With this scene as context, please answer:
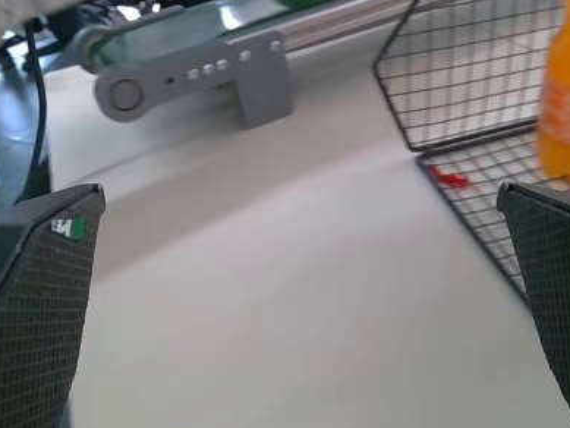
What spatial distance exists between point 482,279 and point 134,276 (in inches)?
7.24

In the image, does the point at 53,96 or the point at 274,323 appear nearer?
the point at 274,323

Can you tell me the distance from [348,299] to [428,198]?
8.8 centimetres

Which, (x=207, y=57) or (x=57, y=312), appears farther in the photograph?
(x=207, y=57)

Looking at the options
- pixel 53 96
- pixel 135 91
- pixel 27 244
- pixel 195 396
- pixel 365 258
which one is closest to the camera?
pixel 27 244

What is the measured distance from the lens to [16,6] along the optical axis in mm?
301

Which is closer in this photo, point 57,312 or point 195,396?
point 57,312

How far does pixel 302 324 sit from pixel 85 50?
0.972 feet

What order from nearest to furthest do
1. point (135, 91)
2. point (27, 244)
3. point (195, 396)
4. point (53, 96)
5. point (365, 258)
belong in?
point (27, 244), point (195, 396), point (365, 258), point (135, 91), point (53, 96)

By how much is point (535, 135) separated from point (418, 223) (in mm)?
113

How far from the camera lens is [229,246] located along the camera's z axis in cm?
33.2

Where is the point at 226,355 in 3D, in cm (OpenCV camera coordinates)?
(-2.7, 6.5, 27.3)

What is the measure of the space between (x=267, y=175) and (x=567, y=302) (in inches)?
12.02

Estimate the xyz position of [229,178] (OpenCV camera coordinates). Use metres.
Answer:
(-0.038, -0.024, 0.387)

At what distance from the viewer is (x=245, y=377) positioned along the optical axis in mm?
262

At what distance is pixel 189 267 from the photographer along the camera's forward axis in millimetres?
323

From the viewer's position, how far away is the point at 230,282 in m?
0.310

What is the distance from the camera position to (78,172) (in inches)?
16.68

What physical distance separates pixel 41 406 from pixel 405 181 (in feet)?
0.989

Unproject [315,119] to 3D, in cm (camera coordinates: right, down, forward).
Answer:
(2.3, -7.1, 42.8)

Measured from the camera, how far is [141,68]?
1.223 ft

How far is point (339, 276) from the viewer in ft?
0.989

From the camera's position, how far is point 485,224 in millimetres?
313
